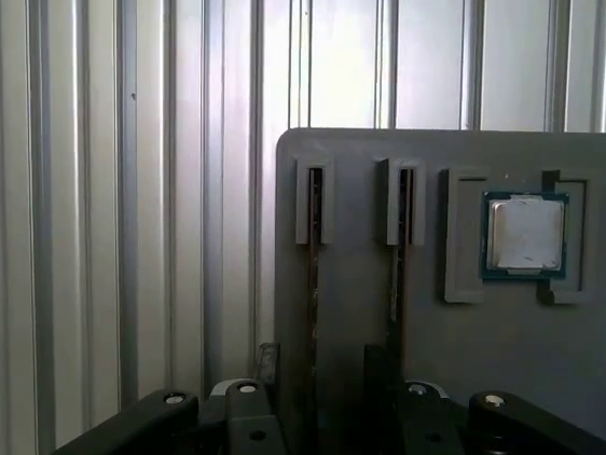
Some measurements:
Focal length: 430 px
Prompt: I'd like the distance from the camera to the spot at pixel (x=43, y=49). [inches] Leave out the unit.
Response: 7.3

Prompt: How far from the camera would you say the square silver-topped chip at (x=526, y=234) is, in inches? Leave out the unit.
Response: 7.0

Prompt: What's the depth to the grey slotted holder at (x=485, y=361), in inches? Leave out the unit.
Response: 7.6

Prompt: How far is the ram at (x=313, y=263) from where the picture was taken, in inches? Leave out the unit.
Response: 7.2

Prompt: What distance is the spot at pixel (x=494, y=251) from the camera at, in inches? Leave out the unit.
Response: 7.0

Prompt: What is the distance between the camera and the spot at pixel (x=365, y=94), in inches? Leave out the unit.
Response: 7.5

